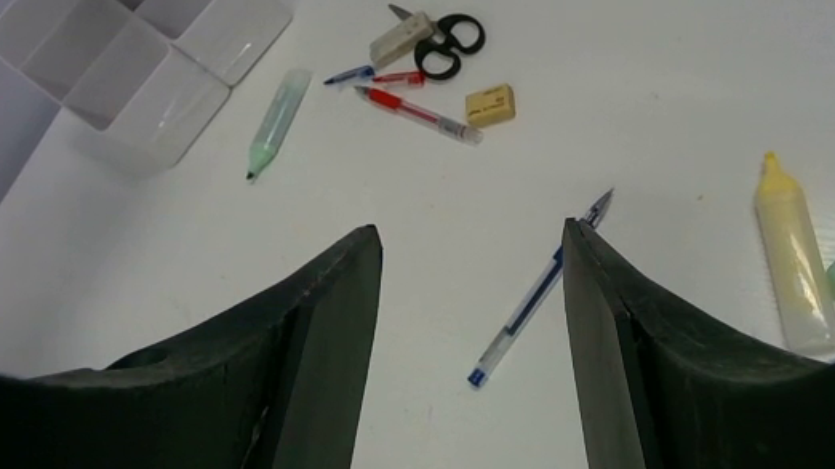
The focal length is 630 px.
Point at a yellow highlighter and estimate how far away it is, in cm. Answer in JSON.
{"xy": [811, 327], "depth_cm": 29.4}
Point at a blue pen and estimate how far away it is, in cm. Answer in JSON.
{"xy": [501, 343], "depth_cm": 36.3}
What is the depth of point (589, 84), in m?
0.421
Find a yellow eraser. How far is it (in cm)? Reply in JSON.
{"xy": [491, 106], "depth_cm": 43.3}
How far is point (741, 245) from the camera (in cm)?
33.2
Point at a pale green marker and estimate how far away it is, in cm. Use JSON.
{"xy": [288, 98], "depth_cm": 53.0}
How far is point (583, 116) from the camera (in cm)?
41.1
